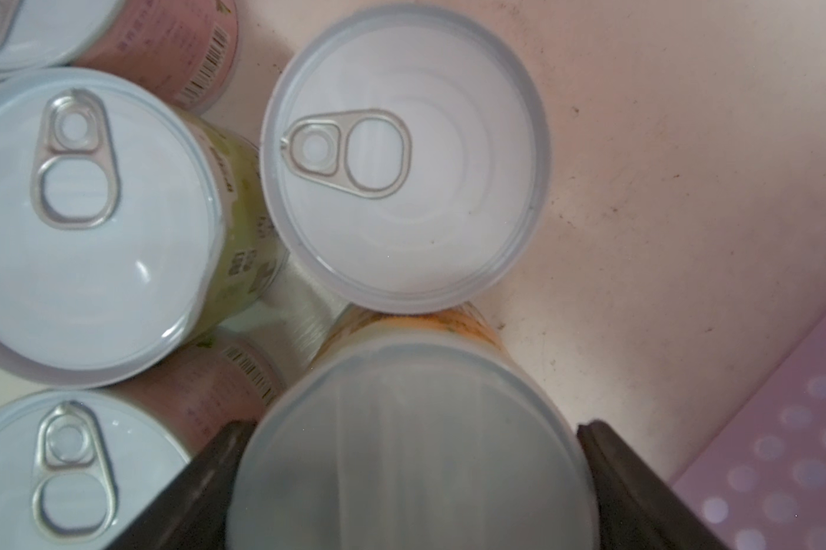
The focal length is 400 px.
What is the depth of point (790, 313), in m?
0.168
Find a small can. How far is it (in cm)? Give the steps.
Location: (96, 237)
Opposite edges: (6, 81), (171, 351)
Size in pixels = √((171 - 6)² + (351 - 81)²) = 316 px
True size ≈ 7.4 cm
Distance from the camera = focal length × true size / size in pixels = 400 × 7.4 / 316 = 9.4 cm
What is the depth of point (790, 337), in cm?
16.8
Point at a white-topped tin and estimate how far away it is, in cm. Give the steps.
Location: (405, 151)
Opposite edges: (261, 159), (550, 159)
Size in pixels = 550 - 261 = 289 px
True size ≈ 7.4 cm
Distance from the camera = focal length × true size / size in pixels = 400 × 7.4 / 289 = 10.2 cm
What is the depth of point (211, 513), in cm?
6.5
